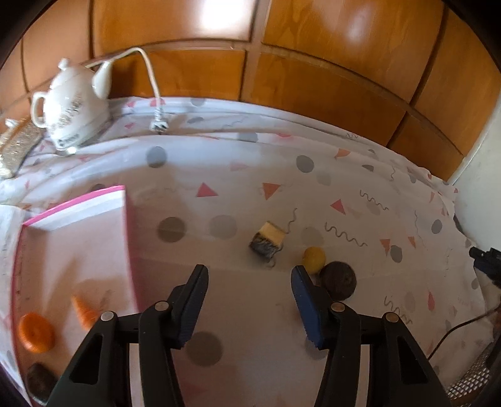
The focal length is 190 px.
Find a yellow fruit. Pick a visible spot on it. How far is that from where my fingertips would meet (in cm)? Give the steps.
Where the fingertips would meet: pixel (248, 268), depth ≈ 13.1 cm
Yellow fruit: pixel (313, 257), depth ≈ 17.5 cm
Ahead = object depth − fingertip depth = 17.5 − 13.1 = 4.4 cm
Right of the fingertips ≈ 6.3 cm
Down from the fingertips ≈ 0.3 cm
Total distance = √(ahead² + right² + down²) = √(4.4² + 6.3² + 0.3²) = 7.7 cm
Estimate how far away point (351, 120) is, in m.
0.34
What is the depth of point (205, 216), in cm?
20.1
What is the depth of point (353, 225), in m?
0.23
